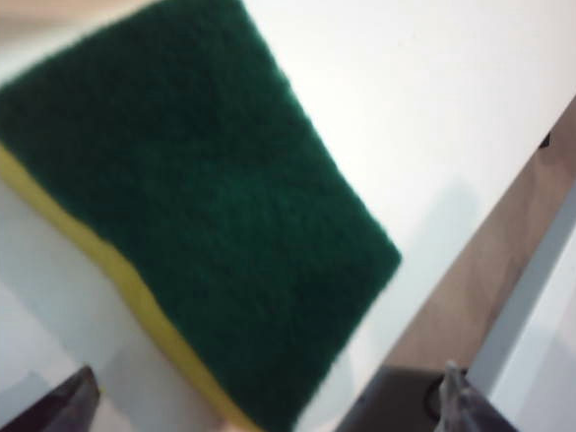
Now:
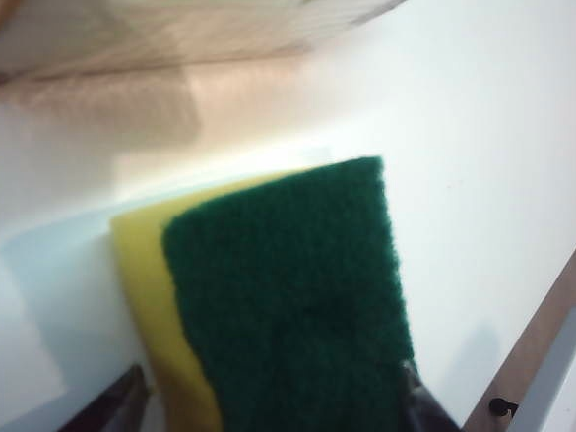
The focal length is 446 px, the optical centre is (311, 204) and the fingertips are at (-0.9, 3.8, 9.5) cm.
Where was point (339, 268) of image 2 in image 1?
[217, 103]
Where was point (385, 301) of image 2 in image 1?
[290, 123]
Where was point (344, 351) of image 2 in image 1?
[263, 182]
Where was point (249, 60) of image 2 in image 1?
out of view
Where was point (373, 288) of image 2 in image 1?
[271, 115]
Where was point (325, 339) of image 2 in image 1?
[237, 176]
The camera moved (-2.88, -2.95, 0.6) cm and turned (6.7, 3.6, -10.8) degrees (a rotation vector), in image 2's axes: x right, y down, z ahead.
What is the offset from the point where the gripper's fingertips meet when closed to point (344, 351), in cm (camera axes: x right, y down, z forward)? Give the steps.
Same point in image 1: (263, 182)
Lens distortion: small
With the camera's turn undone = (263, 182) rotated by (-6.7, -3.6, 10.8) degrees = (235, 223)
Parallax in y = 223 − 351 = -128 px
Pixels from centre = 223 − 204 = 19 px
Depth = (focal length × move down − pixels from centre × move ahead) / parallax = (446 × (-2.95) − 19 × 0.6) / (-128) = (-1315.7 − 11.4) / (-128) = -1327.1 / (-128) = 10.4 cm
Right of the camera = (x − centre x) × depth / focal length = (344 − 311) × 10.4 / 446 = 0.8 cm
Down from the camera = (y − centre y) × depth / focal length = (351 − 204) × 10.4 / 446 = 3.4 cm
From the fingertips = (right, down, depth) − fingertips = (0.8, 3.4, 10.4) − (-0.9, 3.8, 9.5) = (1.7, -0.4, 0.9) cm
Between the fingers? maybe
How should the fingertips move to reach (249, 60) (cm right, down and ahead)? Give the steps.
Same point in image 1: out of view, so can't triangulate
Estimated depth ≈ 12.7 cm
Right of the camera = (x − centre x) × depth / focal length = (249 − 311) × 12.7 / 446 = -1.8 cm
Down from the camera = (y − centre y) × depth / focal length = (60 − 204) × 12.7 / 446 = -4.1 cm
From the fingertips = (right, down, depth) − fingertips = (-1.8, -4.1, 12.7) − (-0.9, 3.8, 9.5) = (-0.9, -7.9, 3.2) cm
Between the fingers? no
